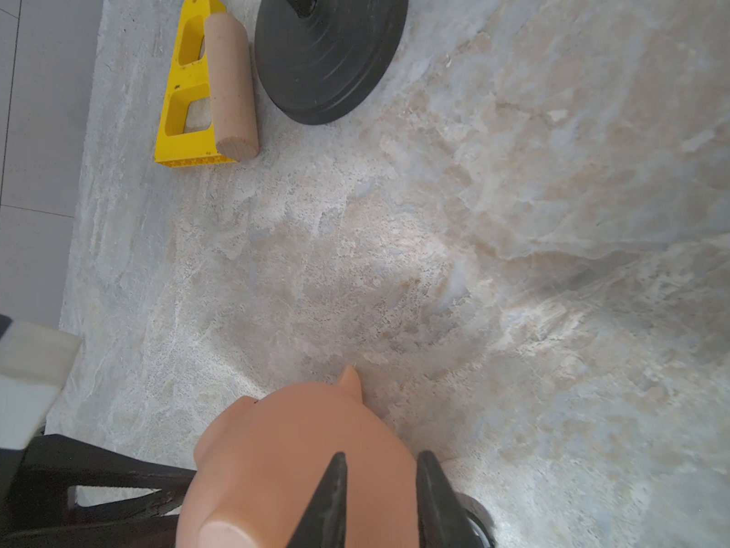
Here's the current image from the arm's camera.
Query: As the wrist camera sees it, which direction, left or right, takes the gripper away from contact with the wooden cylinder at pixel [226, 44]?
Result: Right.
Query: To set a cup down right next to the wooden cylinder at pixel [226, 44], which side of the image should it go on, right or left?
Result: Left.
